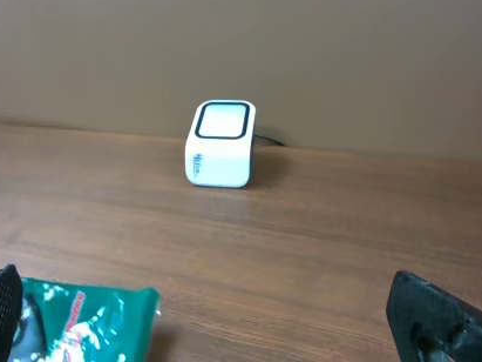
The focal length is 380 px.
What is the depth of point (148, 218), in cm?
46.9
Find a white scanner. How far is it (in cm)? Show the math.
Pixel: (221, 134)
Edges: (187, 140), (252, 145)
Size in pixels = √((252 − 187)² + (145 − 140)²) = 65 px
Physical size ≈ 9.0 cm
Depth = focal length × physical size / size in pixels = 380 × 9.0 / 65 = 52.6 cm
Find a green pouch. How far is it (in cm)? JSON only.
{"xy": [85, 322], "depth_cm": 28.8}
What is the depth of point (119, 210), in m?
0.49
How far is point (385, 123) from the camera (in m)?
0.58
